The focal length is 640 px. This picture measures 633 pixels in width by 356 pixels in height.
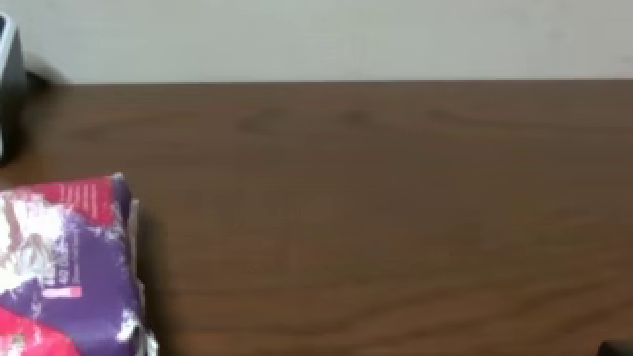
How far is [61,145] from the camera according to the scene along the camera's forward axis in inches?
19.44

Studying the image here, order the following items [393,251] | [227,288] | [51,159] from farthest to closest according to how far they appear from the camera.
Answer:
[51,159] → [393,251] → [227,288]

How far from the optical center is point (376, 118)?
556 millimetres

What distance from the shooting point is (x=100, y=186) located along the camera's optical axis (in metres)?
0.335

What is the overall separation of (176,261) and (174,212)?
2.05 inches

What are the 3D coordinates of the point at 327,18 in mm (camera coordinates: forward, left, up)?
(568, -8, 142)

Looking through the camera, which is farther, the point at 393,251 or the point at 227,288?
the point at 393,251

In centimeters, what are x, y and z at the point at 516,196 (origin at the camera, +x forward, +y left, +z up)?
(46.1, -13.9, -1.3)

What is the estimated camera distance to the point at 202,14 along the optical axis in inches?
21.87

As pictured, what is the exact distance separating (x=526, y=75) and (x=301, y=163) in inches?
10.17

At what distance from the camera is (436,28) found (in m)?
0.582

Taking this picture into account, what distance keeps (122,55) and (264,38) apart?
0.132 meters

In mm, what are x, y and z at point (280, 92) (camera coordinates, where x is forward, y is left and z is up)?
(592, 35, 79)

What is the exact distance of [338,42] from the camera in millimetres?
581

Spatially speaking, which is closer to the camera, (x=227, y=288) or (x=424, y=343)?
(x=424, y=343)

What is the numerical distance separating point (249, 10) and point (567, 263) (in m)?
0.331

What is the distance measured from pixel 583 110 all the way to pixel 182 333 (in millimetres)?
421

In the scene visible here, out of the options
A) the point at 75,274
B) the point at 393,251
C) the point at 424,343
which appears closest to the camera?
the point at 75,274

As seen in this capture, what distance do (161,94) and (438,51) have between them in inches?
10.21

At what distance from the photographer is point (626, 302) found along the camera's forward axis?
37.1cm

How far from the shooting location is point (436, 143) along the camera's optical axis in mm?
522

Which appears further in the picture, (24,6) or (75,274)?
(24,6)

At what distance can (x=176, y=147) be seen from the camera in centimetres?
49.9
